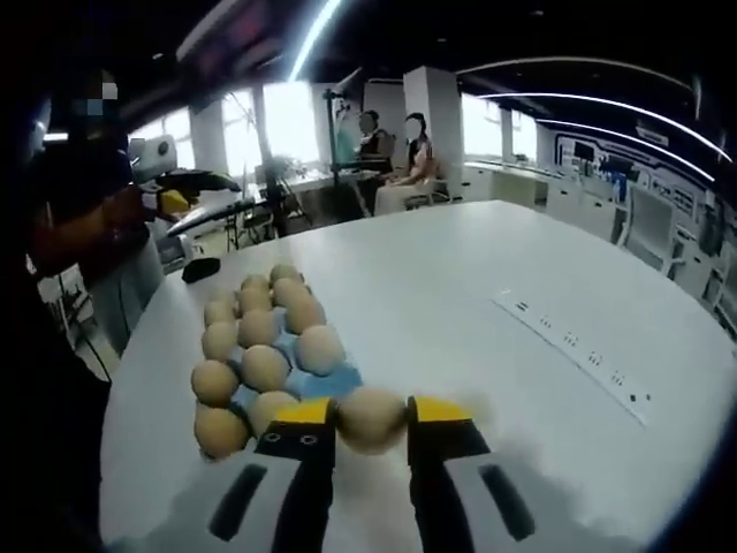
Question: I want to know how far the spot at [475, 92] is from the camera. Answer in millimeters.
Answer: 3913

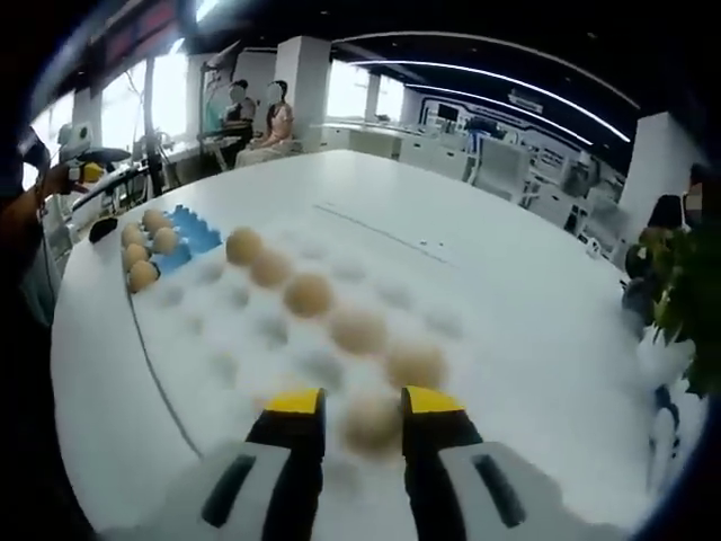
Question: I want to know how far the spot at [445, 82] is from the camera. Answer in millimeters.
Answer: 4554

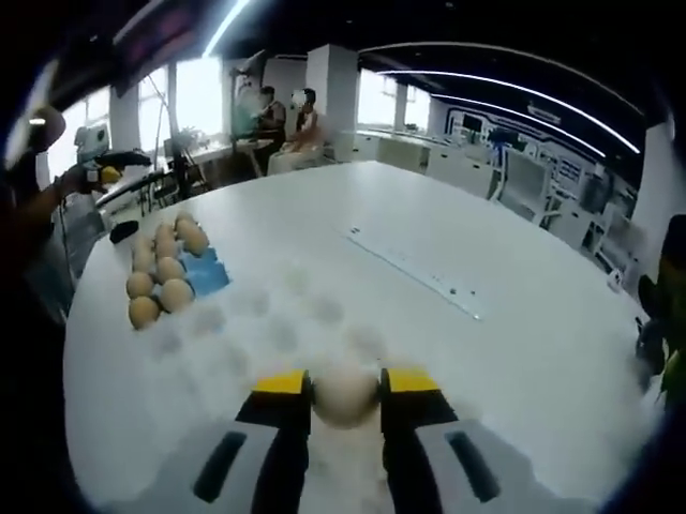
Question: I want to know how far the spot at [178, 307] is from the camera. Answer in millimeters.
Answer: 188

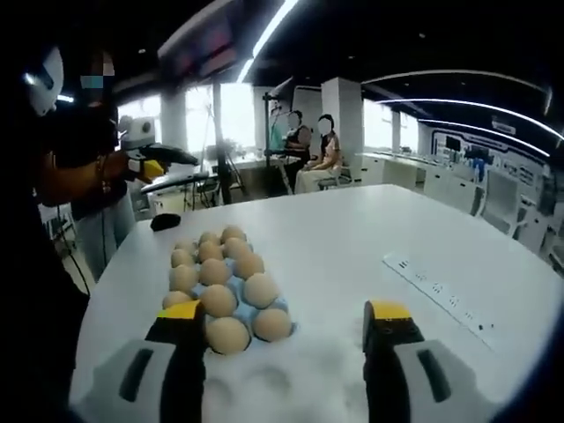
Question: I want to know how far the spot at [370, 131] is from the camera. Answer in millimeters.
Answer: 4722

